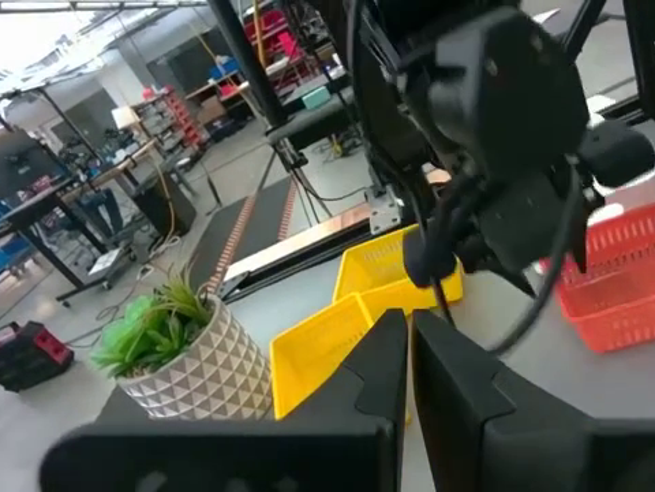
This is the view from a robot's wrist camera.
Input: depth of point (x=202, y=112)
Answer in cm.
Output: The camera is 513.1 centimeters from point (x=202, y=112).
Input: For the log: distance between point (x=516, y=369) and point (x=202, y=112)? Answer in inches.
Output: Around 206.9 inches, point to point.
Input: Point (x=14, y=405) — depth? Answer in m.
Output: About 3.122 meters.
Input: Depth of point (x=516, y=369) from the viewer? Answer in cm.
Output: It's roughly 37.8 centimeters from the lens.
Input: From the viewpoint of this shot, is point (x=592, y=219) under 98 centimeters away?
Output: yes
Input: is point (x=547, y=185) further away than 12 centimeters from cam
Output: yes
